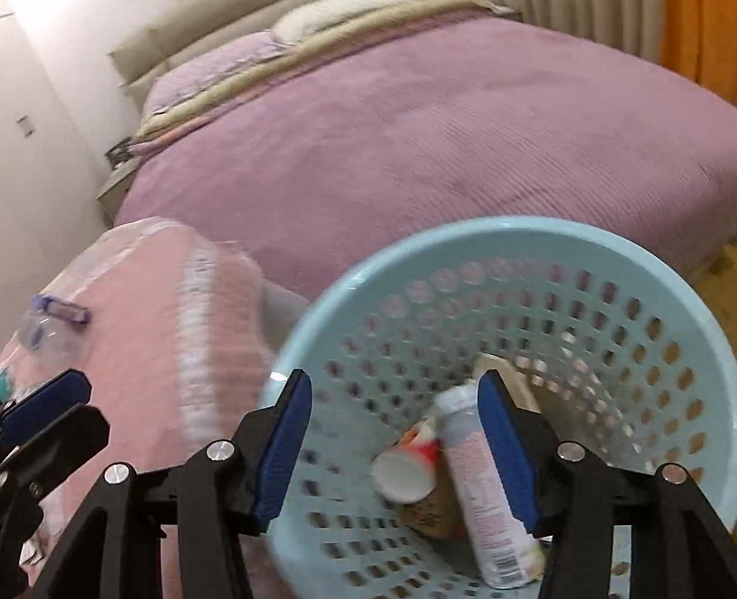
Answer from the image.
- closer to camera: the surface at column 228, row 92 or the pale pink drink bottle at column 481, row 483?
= pale pink drink bottle at column 481, row 483
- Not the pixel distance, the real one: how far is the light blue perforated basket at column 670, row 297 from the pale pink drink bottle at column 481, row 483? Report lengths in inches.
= 7.0
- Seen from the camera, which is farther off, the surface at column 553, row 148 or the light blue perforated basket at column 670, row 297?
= surface at column 553, row 148
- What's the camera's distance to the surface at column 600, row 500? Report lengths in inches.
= 2.3
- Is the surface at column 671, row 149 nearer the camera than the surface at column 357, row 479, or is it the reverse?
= surface at column 357, row 479
